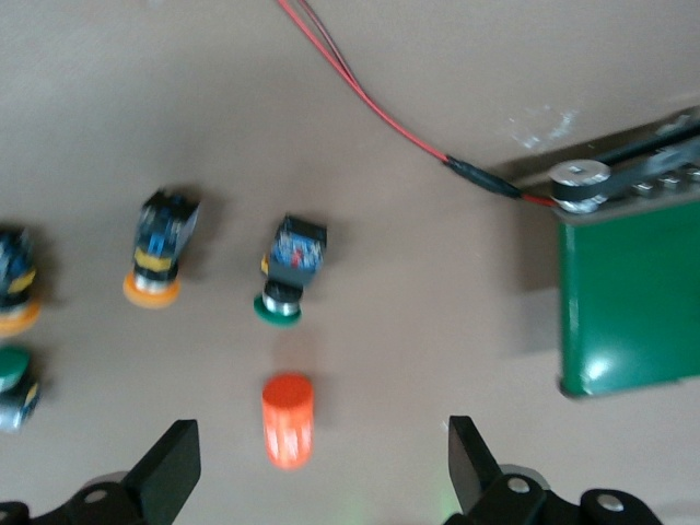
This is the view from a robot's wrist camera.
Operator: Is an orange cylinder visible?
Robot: Yes.
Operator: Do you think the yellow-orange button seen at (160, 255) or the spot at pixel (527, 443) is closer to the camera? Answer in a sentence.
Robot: It looks like the yellow-orange button seen at (160, 255) is nearer.
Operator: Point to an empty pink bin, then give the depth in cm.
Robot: There isn't an empty pink bin in this view.
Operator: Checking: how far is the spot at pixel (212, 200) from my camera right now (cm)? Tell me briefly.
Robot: Approximately 30.3 cm.
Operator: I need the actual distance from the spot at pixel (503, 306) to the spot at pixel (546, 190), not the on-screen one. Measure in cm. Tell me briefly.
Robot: About 10.4 cm apart.
